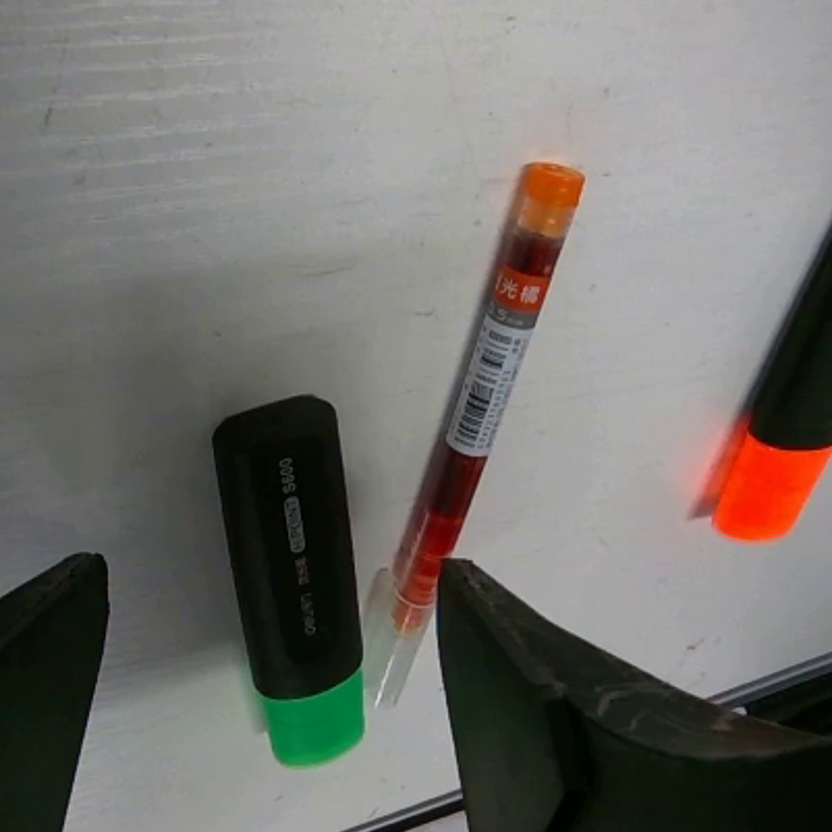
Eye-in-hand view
1. Jaw opening for the green highlighter?
Something like 2.5 cm.
2. Report the depth value at the green highlighter.
I'd say 15.0 cm.
